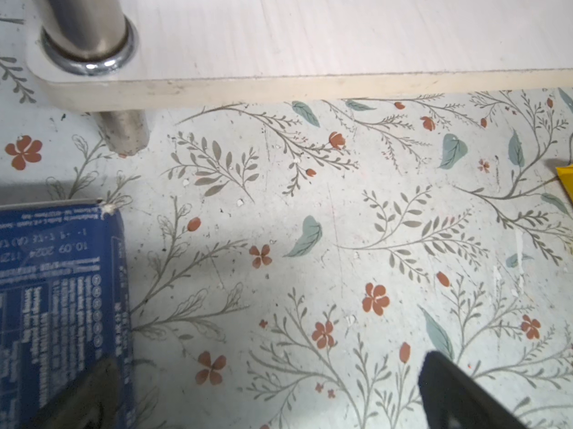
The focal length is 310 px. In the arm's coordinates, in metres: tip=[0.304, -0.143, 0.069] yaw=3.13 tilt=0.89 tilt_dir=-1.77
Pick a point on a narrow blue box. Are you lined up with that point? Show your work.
Narrow blue box: pixel (1, 300)
Spot straight below the gripper: (243, 356)
Gap right in the image ≈ -0.088 m
Gap up in the image ≈ 0.019 m
Image right, in the arm's axes = (cos(yaw), sin(yaw)) = (cos(3.13), sin(3.13)) = (-1.000, 0.012)
Image up, in the arm's axes = (-sin(yaw), cos(yaw)) = (-0.012, -1.000)
Move = gap right × image right + gap up × image up = -0.088 × (-1.000, 0.012) + 0.019 × (-0.012, -1.000) = (0.088, -0.020) m
Target = tip + move = (0.304, -0.143) + (0.088, -0.020) = (0.392, -0.163) m
Length of the move = √(0.088² + (-0.020)²) = 0.090 m
Lined up (within 0.02 m)? 0.090 ≥ 0.02, so no
